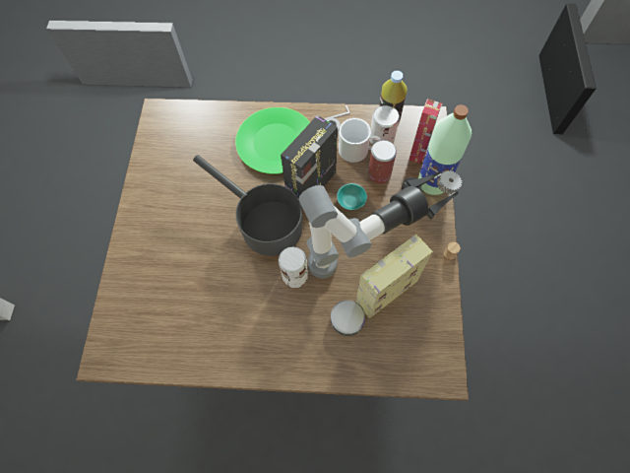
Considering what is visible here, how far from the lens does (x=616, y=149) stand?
7.321 ft

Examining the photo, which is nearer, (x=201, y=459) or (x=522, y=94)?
(x=201, y=459)

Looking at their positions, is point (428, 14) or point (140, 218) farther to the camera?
point (428, 14)

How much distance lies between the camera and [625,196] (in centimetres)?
213.0

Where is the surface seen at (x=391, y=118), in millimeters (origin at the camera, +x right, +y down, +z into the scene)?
(210, -323, 1341)

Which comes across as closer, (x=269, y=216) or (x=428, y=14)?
(x=269, y=216)

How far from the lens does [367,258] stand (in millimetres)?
1291

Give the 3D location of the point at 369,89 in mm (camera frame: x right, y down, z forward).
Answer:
(269, -724, 2402)

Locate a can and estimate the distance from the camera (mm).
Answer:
[293, 267], 1154 mm

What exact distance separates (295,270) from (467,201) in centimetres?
123.6

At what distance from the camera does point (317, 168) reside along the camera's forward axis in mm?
1253

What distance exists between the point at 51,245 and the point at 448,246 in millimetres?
1688

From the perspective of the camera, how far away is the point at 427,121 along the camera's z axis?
124.0cm

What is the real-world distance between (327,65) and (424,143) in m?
1.325

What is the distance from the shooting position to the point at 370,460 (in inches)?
67.69

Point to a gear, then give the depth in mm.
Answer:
(449, 182), 1148 mm

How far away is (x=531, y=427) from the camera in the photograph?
1754 mm

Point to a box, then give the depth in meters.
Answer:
(424, 130), 1.274 meters

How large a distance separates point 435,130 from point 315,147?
0.954ft

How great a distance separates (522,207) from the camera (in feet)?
6.950
